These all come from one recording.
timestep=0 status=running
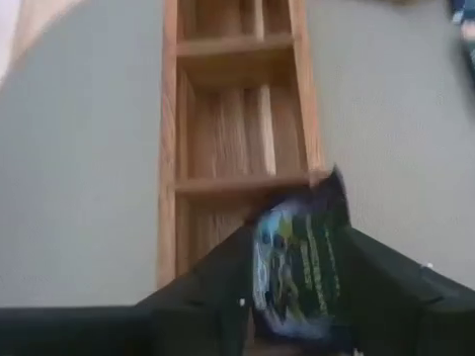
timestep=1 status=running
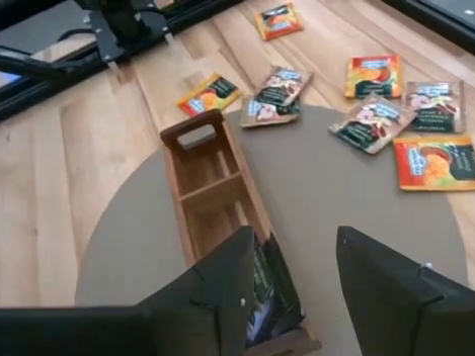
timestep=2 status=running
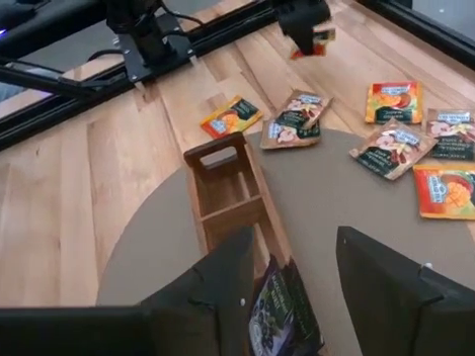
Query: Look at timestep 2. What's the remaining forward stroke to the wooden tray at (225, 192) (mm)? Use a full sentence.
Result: Counting only the direction the gripper points, the wooden tray at (225, 192) is ahead of the jaw tips by 260 mm.
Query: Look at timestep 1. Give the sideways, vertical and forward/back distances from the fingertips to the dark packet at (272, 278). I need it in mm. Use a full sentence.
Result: My fingers reach the dark packet at (272, 278) once I move 7 mm to the left, 83 mm down and 90 mm forward.
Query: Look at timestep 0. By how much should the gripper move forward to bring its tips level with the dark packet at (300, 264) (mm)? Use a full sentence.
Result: Measured along the approach axis, the fingertips are short of the dark packet at (300, 264) by 15 mm.
